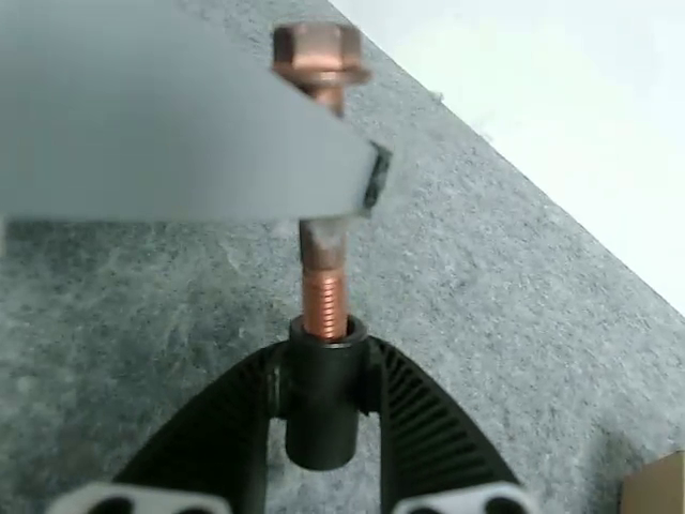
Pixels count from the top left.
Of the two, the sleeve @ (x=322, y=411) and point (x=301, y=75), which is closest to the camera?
Point (x=301, y=75).
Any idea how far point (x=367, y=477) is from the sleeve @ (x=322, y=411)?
3.8 inches.
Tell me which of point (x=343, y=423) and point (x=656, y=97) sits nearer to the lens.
Point (x=343, y=423).
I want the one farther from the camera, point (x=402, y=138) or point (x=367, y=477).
Point (x=402, y=138).
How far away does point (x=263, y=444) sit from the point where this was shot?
3.7 inches.
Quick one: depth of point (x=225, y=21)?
15.3 inches.
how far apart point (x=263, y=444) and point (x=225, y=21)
15.0 inches.
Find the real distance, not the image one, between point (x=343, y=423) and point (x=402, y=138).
12.2 inches.
